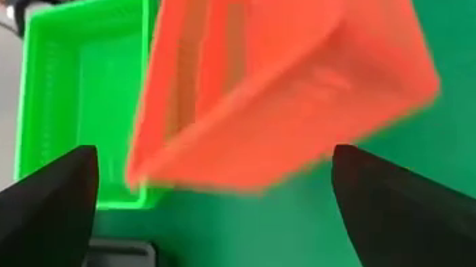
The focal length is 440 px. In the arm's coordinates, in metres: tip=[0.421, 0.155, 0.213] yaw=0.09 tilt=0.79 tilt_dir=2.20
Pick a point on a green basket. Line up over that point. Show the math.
Green basket: at (79, 92)
Where the gripper would land: (286, 187)
Gap right in the image ≈ -0.202 m
Gap up in the image ≈ 0.098 m
Image right, in the arm's axes = (cos(yaw), sin(yaw)) = (cos(0.09), sin(0.09)) = (0.996, 0.090)
Image up, in the arm's axes = (-sin(yaw), cos(yaw)) = (-0.090, 0.996)
Move = gap right × image right + gap up × image up = -0.202 × (0.996, 0.090) + 0.098 × (-0.090, 0.996) = (-0.210, 0.079) m
Target = tip + move = (0.421, 0.155) + (-0.210, 0.079) = (0.211, 0.234) m
Distance to move = √((-0.210)² + 0.079²) = 0.224 m
Lined up already (within 0.02 m)? 0.224 ≥ 0.02, so no
